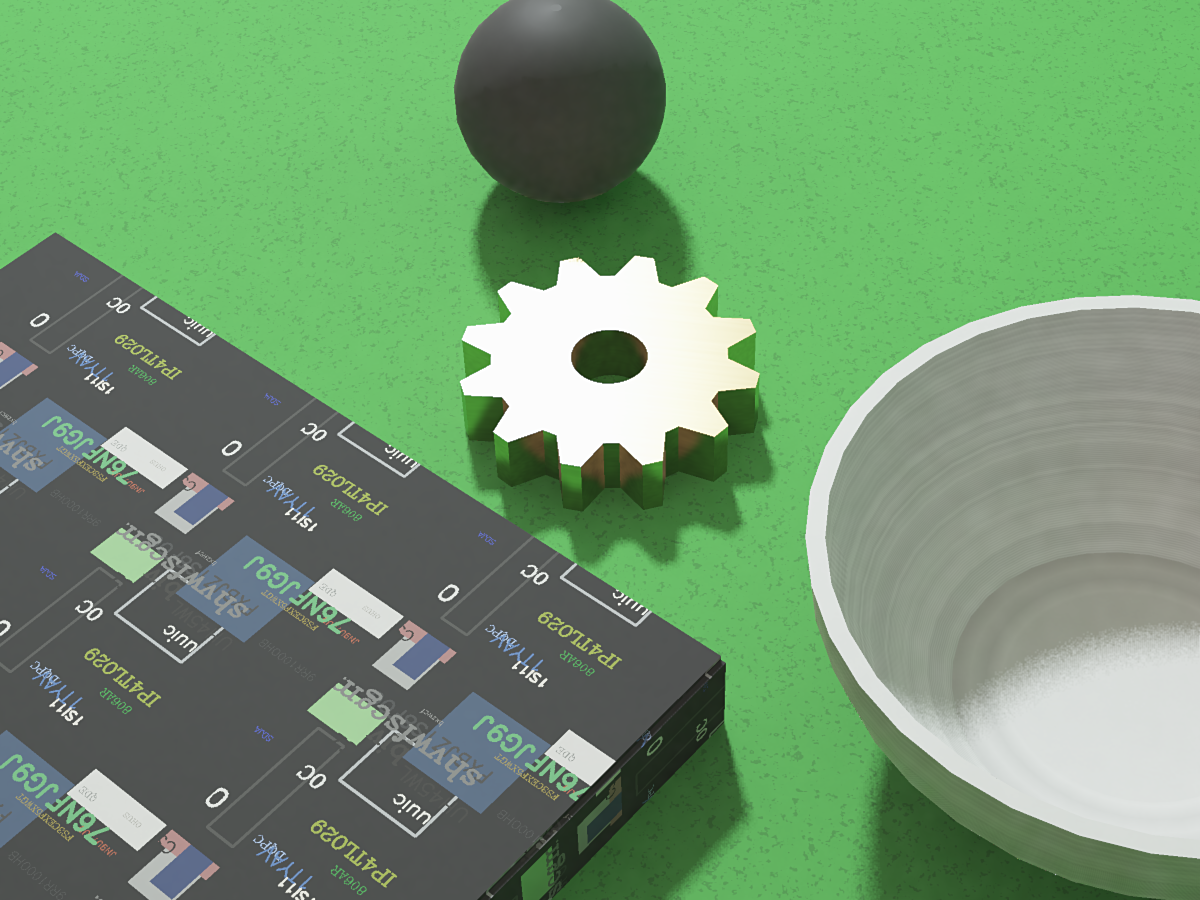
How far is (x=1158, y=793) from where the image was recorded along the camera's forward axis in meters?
0.350

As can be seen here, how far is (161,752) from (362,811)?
0.034m

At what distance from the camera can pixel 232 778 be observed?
13.40 inches

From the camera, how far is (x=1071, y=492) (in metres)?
0.384

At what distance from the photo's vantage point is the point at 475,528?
1.227 ft

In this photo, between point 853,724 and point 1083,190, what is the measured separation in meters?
0.146

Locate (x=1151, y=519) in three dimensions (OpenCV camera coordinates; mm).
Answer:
(96, 12, 383)

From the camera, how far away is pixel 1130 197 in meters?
0.454

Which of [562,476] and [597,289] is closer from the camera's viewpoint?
[562,476]

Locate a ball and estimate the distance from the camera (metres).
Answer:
[560, 97], 0.426 metres

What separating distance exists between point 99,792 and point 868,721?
4.63 inches

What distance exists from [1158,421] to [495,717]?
0.417 ft

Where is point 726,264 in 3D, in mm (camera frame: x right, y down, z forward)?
(25, -37, 443)

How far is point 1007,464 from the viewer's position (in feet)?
1.252

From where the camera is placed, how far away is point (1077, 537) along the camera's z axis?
38.3cm

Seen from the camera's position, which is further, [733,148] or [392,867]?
[733,148]

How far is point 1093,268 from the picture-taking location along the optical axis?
43.9 cm

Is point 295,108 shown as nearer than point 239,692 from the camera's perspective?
No
